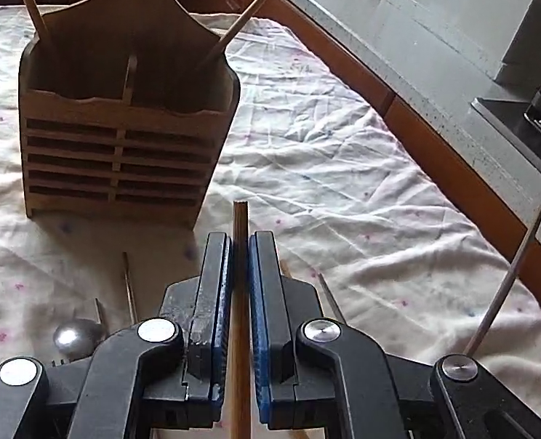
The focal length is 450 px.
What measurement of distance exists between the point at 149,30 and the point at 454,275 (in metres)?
0.373

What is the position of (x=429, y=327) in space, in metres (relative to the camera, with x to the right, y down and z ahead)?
(0.142, 0.101, 0.380)

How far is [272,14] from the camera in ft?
2.958

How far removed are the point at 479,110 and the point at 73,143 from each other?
1.965 ft

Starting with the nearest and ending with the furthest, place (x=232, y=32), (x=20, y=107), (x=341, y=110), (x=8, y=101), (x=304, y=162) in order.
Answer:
(x=20, y=107)
(x=232, y=32)
(x=8, y=101)
(x=304, y=162)
(x=341, y=110)

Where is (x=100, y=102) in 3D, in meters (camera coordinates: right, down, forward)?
(-0.108, -0.072, 0.264)

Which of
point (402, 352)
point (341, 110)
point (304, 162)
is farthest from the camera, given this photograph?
point (341, 110)

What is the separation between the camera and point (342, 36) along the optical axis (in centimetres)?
73.4

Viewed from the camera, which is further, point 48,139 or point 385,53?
point 385,53

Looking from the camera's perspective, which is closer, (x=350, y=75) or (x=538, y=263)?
(x=538, y=263)

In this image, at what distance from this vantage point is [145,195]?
1.108ft

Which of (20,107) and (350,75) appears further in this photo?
(350,75)

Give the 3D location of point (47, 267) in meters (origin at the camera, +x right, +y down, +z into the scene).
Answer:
(-0.160, 0.040, 0.298)

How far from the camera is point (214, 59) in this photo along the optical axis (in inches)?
12.71

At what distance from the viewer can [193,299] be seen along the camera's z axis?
92mm

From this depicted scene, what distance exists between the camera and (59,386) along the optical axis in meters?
0.066

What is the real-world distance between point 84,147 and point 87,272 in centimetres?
9.2

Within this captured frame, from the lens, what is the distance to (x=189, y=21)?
302 millimetres

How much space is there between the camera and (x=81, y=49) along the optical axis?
0.286 m

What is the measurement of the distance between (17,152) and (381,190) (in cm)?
38.3

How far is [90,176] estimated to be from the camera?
1.012 ft

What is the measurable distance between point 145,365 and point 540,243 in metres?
0.551

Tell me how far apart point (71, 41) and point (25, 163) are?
0.312ft
